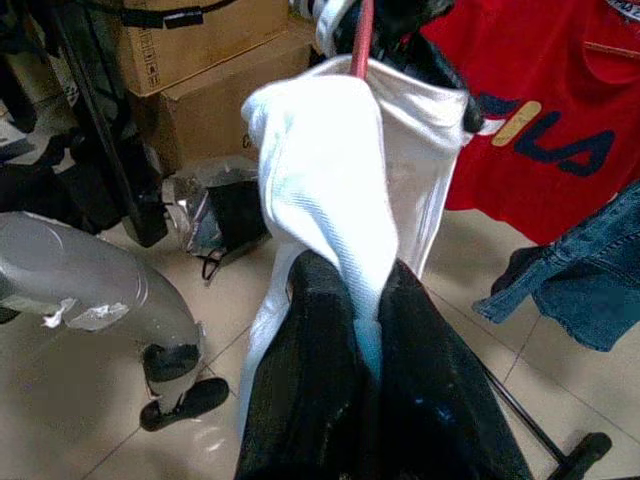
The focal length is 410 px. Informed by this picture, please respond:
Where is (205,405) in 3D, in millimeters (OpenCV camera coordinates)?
(-226, 354, 824)

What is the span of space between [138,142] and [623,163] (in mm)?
935

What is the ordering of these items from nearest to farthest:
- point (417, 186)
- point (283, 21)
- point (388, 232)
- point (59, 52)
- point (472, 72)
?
point (388, 232)
point (417, 186)
point (472, 72)
point (59, 52)
point (283, 21)

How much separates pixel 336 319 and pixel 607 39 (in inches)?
22.46

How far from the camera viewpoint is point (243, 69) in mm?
969

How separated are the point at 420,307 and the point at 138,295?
436mm

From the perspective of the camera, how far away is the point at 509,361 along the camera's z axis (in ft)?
3.113

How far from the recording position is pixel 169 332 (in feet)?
1.740

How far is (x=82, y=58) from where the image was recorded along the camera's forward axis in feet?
2.428

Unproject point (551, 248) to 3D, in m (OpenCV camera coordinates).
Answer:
(0.257, 0.017, 0.436)

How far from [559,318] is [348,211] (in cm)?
53.0

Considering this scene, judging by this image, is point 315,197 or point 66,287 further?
point 66,287

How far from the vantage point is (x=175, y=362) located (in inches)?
22.81

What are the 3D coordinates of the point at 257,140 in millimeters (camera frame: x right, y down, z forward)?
(-18, -28, 124)

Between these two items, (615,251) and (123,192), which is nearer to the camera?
(615,251)

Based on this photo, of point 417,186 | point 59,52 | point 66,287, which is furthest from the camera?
point 59,52

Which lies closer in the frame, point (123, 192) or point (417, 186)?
point (417, 186)

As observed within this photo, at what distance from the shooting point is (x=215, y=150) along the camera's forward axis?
1.061 m

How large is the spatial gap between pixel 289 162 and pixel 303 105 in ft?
0.077

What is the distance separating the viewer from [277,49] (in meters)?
1.026

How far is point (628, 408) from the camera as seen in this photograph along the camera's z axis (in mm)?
904

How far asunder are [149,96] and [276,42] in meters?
0.354

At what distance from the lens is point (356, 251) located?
0.245ft
